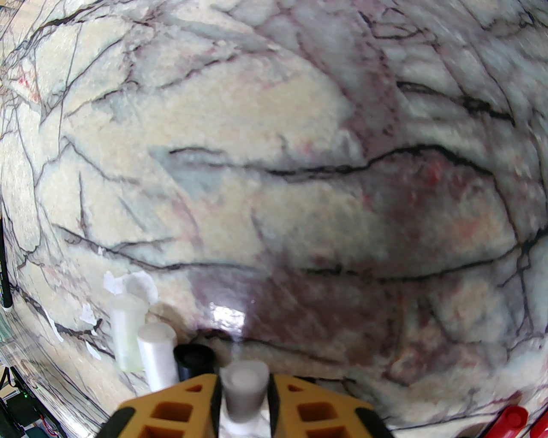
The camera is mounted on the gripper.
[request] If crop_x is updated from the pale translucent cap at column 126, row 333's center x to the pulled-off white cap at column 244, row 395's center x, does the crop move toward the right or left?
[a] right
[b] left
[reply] [a]
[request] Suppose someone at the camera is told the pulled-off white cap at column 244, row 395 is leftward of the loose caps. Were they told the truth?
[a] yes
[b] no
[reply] [b]
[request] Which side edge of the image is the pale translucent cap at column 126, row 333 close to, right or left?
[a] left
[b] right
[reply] [a]
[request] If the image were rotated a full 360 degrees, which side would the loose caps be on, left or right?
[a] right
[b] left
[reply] [b]
